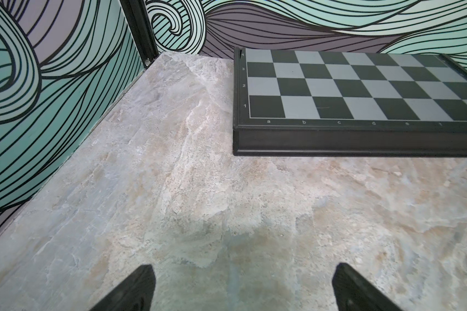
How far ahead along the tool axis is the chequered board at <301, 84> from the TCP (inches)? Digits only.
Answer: 8.1
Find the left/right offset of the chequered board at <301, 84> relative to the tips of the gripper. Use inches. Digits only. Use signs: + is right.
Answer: +3.1
